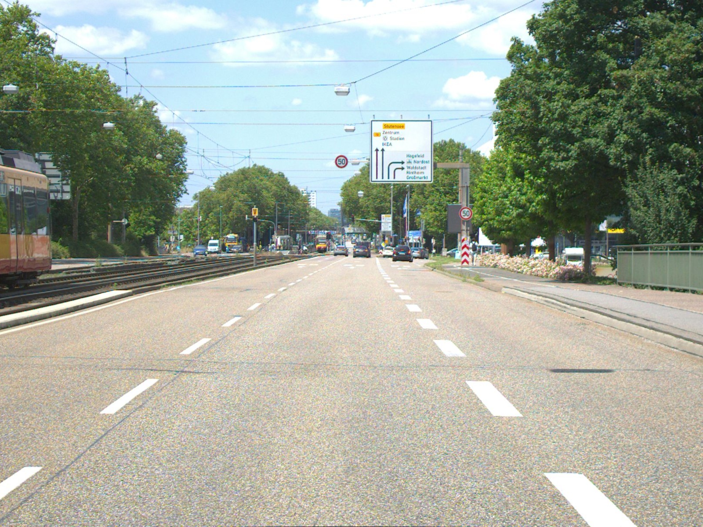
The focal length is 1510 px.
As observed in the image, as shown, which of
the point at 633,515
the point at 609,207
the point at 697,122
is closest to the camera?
the point at 633,515

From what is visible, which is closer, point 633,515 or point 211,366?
point 633,515

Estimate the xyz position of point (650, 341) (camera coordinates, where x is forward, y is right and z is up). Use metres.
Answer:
(22.06, 4.38, -1.13)

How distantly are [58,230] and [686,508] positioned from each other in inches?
1450

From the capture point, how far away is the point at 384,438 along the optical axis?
11420 millimetres

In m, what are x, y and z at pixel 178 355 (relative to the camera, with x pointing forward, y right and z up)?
(18.36, -2.11, -1.11)

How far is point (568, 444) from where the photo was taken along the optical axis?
36.6ft

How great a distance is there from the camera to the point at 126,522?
813cm

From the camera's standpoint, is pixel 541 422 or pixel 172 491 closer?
pixel 172 491

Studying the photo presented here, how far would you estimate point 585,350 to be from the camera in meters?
20.0

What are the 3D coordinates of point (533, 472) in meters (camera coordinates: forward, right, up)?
(9.79, 1.18, -1.35)

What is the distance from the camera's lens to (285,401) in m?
13.9

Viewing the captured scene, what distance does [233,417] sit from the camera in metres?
12.7

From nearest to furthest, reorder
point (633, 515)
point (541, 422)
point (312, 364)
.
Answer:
point (633, 515), point (541, 422), point (312, 364)

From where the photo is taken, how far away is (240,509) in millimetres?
8381

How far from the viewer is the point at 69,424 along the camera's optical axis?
12065 mm

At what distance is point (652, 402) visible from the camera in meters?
13.9

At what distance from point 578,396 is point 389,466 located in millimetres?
4881

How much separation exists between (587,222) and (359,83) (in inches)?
495

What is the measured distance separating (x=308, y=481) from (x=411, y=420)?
3.38m

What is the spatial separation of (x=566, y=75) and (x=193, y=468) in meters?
38.4

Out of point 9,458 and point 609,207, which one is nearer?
point 9,458

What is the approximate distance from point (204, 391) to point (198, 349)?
14.5 ft
